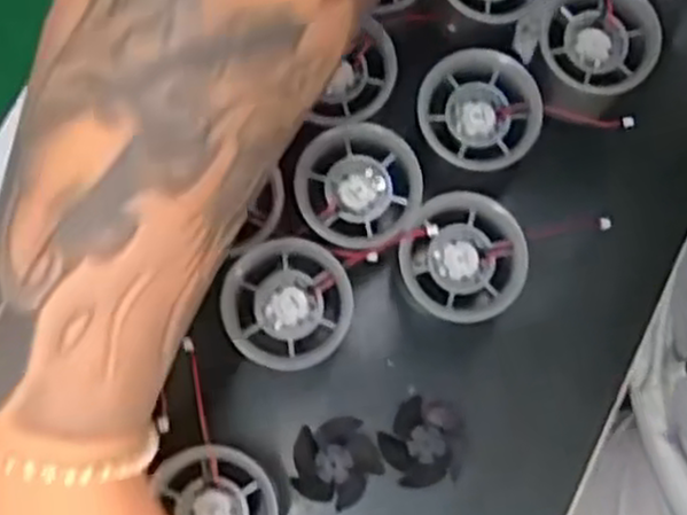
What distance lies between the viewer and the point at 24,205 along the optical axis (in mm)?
233

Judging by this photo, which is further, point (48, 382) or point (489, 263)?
point (489, 263)

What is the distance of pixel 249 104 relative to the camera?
23.8 cm

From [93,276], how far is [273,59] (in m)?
0.075

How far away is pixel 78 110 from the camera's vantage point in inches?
8.95

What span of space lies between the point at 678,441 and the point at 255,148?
0.366m

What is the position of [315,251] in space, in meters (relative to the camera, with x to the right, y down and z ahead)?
(-0.012, -0.002, 0.387)

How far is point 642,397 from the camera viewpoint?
1.681 feet

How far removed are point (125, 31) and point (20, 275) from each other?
0.227 ft

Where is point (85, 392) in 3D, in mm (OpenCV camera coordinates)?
(-68, 36, 231)

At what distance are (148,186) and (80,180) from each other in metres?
0.017

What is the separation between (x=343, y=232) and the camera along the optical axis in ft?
1.297

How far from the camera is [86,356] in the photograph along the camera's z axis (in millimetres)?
230

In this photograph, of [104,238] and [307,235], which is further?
[307,235]

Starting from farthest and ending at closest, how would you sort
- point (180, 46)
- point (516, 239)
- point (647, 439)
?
point (647, 439) > point (516, 239) > point (180, 46)

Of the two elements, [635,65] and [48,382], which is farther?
[635,65]

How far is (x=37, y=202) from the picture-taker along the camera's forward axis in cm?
23.1

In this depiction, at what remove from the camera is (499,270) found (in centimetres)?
38.7

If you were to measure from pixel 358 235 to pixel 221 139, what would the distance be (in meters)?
0.167

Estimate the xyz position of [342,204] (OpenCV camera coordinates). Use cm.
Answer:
(0.0, -2.4, 40.3)

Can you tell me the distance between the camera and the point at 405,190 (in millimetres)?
399

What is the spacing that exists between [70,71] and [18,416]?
9.1 centimetres

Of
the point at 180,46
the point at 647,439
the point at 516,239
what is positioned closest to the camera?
the point at 180,46
